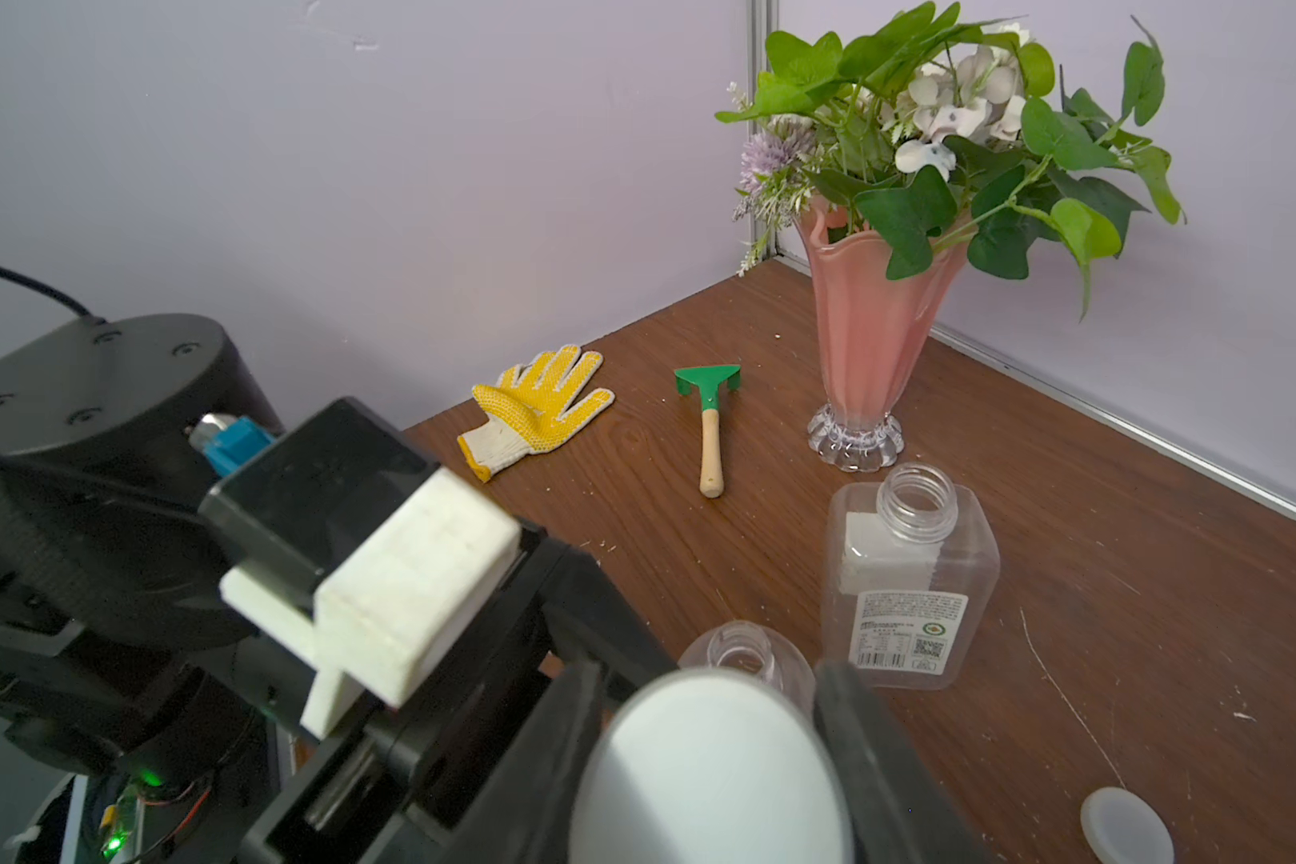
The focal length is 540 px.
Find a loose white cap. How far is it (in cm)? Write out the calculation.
Position in the image: (1126, 827)
Opposite edges: (1081, 825), (1165, 825)
Span in pixels = 1165 - 1081 = 84 px
Real span: about 4.7 cm
Depth = focal length * real span / span in pixels = 540 * 4.7 / 84 = 30.2 cm
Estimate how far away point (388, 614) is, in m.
0.099
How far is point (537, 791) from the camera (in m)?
0.064
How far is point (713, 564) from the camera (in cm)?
45.6
